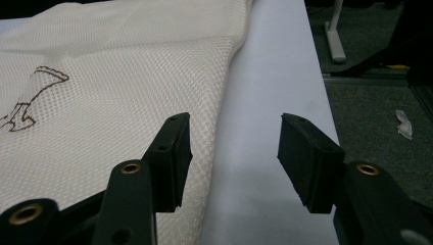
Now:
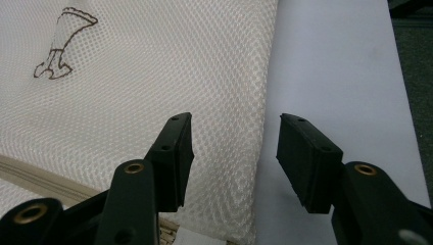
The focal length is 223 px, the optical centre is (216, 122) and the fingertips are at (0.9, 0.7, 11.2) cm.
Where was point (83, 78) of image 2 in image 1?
[45, 130]
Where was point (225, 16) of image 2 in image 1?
[181, 75]
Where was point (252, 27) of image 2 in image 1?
[203, 84]
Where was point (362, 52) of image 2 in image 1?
[300, 104]
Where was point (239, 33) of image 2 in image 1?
[192, 89]
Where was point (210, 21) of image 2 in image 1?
[169, 79]
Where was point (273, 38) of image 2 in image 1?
[221, 94]
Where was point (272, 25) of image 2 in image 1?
[220, 82]
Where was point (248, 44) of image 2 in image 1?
[199, 98]
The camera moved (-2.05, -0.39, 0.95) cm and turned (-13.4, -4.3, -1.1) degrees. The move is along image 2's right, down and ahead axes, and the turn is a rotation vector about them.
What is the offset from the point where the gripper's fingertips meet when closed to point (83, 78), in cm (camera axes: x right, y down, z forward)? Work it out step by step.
Same point in image 1: (45, 130)
Lens distortion: small
Without the rotation = (45, 130) rotated by (13.4, 4.3, 1.1) degrees = (67, 75)
Parallax in x = 67 - 83 = -16 px
Pixels from centre = 67 - 216 = -149 px
Depth = (focal length * move right - pixels from centre * move ahead) / parallax = (223 * (-2.05) - (-149) * 0.95) / (-16) = (-457.15 - (-141.55)) / (-16) = -315.6 / (-16) = 19.7 cm
Right of the camera ≈ -11.9 cm
Down from the camera ≈ -3.9 cm
From the fingertips = (right, down, depth) - fingertips = (-11.9, -3.9, 19.7) - (0.9, 0.7, 11.2) = (-12.8, -4.6, 8.5) cm
Is that point where the fingertips would close? no
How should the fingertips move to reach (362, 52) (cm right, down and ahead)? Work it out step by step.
Same point in image 1: (300, 104)
Lens distortion: small
Without the rotation = (300, 104) rotated by (13.4, 4.3, 1.1) degrees = (325, 50)
Parallax in x = 325 - 362 = -37 px
Pixels from centre = 325 - 216 = 109 px
Depth = (focal length * move right - pixels from centre * move ahead) / parallax = (223 * (-2.05) - 109 * 0.95) / (-37) = (-457.15 - 103.55) / (-37) = -560.7 / (-37) = 15.2 cm
Right of the camera ≈ 10.1 cm
Down from the camera ≈ -4.8 cm
From the fingertips = (right, down, depth) - fingertips = (10.1, -4.8, 15.2) - (0.9, 0.7, 11.2) = (9.2, -5.5, 4.0) cm
Is that point where the fingertips would close? no
